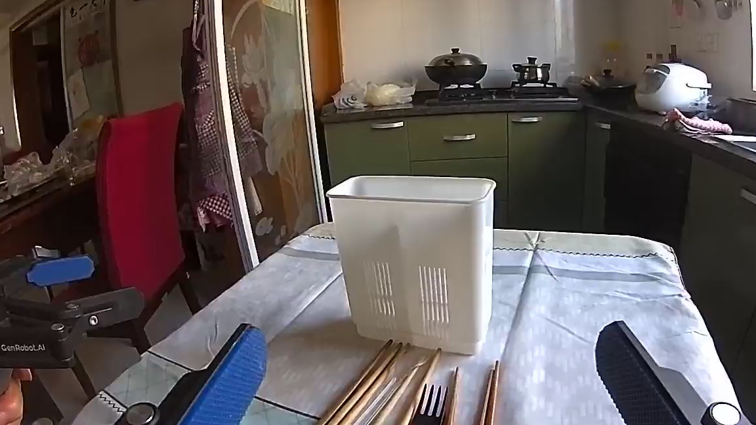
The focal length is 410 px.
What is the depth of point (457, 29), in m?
2.185
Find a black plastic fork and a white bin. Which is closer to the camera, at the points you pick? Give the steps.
Black plastic fork: pixel (427, 423), depth ≈ 29.3 cm
White bin: pixel (413, 237), depth ≈ 33.7 cm
Comparison: 29.3 < 33.7
Closer: black plastic fork
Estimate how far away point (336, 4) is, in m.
2.125
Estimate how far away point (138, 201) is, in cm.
97.5
